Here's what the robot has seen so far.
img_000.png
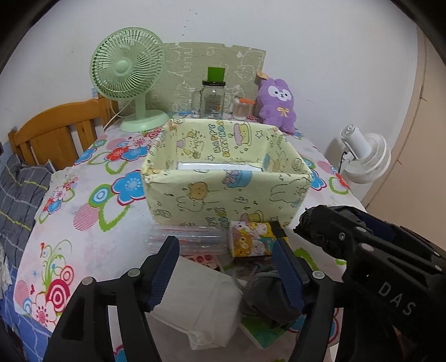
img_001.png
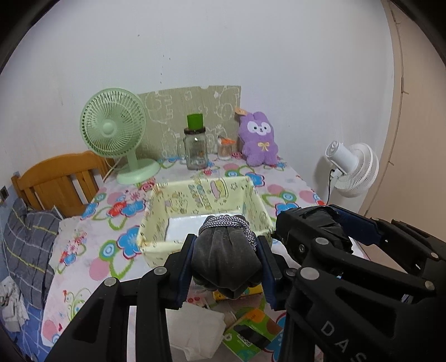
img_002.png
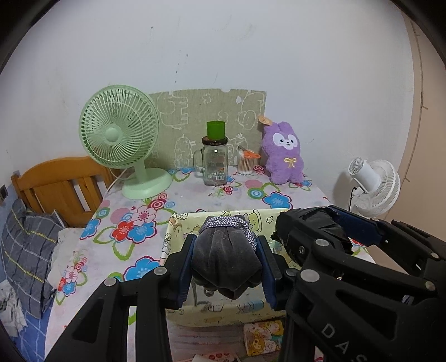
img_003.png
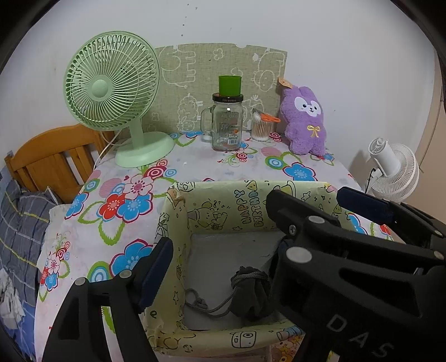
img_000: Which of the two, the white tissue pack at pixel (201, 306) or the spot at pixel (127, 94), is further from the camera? the spot at pixel (127, 94)
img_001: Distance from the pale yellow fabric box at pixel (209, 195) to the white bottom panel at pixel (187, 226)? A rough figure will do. 0.08 m
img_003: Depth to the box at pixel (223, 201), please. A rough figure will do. 0.19 m
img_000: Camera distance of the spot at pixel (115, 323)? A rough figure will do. 0.12 m
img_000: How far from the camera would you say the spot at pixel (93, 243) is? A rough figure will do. 0.19 m
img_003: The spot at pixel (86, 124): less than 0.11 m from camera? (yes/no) no
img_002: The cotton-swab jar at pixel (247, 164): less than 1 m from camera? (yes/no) yes
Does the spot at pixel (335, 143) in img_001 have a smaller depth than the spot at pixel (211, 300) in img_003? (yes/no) no
